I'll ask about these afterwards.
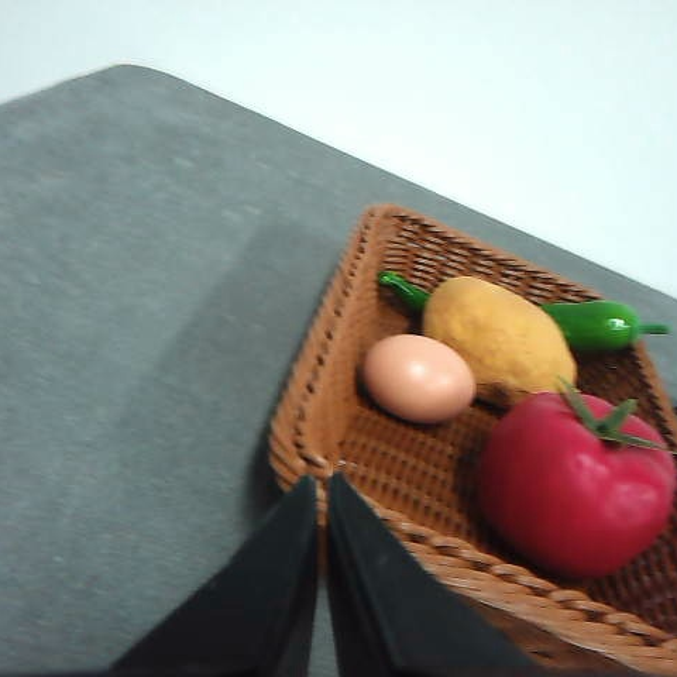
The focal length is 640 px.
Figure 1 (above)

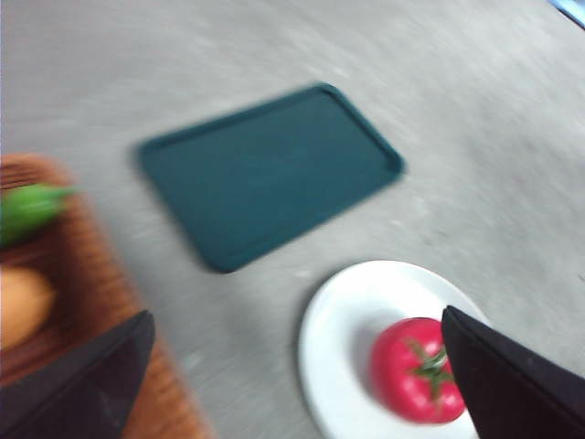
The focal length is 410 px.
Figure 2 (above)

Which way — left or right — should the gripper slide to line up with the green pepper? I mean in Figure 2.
left
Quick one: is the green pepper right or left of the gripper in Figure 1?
right
